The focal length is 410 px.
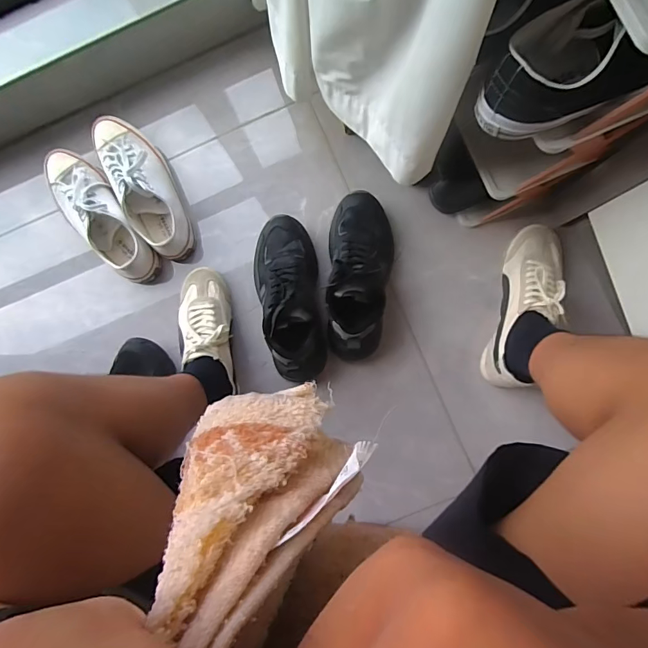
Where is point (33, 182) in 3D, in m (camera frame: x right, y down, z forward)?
(-0.840, -0.409, 1.188)

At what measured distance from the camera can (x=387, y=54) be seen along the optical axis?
50.7 cm

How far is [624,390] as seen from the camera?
1.041 feet

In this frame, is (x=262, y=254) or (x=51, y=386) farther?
(x=262, y=254)

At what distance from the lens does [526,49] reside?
0.41 meters

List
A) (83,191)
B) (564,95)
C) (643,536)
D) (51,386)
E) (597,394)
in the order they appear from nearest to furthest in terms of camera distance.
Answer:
(643,536) < (51,386) < (597,394) < (564,95) < (83,191)

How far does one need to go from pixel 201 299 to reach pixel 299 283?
0.652 feet

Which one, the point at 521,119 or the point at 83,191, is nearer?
the point at 521,119

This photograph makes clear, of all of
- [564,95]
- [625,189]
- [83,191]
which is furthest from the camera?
[83,191]

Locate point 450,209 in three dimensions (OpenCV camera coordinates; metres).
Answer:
(0.240, -0.217, 0.783)

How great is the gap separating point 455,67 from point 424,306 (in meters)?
0.45

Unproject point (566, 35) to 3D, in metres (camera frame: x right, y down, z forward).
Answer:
(0.241, -0.287, 0.408)

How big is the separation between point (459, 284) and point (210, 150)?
0.56 metres

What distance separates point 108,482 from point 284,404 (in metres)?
0.18

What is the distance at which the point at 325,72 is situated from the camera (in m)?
0.62

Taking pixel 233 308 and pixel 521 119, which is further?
pixel 233 308

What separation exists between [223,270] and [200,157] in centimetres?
23.1

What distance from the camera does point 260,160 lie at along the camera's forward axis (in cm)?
84.5

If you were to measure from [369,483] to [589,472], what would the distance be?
533 mm

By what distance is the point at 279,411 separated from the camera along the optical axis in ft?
0.55

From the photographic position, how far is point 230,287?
0.81m

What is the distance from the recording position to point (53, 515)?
0.809 feet

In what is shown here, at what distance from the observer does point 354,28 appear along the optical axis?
48.0 centimetres
